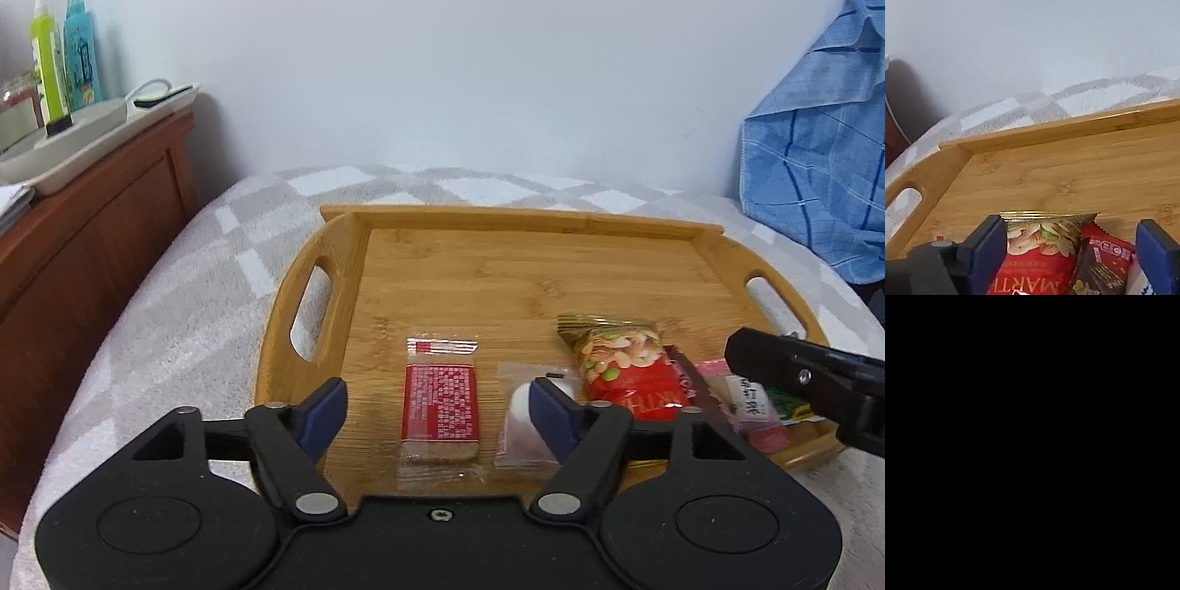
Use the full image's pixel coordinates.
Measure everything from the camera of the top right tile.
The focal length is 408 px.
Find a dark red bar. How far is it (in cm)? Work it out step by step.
Position in the image: (1096, 282)
Opposite edges: (1073, 275), (1126, 287)
Apparent size = √((1126 - 1073)² + (287 - 275)²) = 54 px
Real size ≈ 2.7 cm
Depth = focal length × real size / apparent size = 408 × 2.7 / 54 = 20.4 cm
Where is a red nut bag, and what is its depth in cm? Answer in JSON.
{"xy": [1031, 278], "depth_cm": 19.5}
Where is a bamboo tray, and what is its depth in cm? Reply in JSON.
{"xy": [1131, 172], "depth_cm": 30.5}
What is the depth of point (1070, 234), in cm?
21.8
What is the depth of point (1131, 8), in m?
0.542
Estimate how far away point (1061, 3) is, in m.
0.565
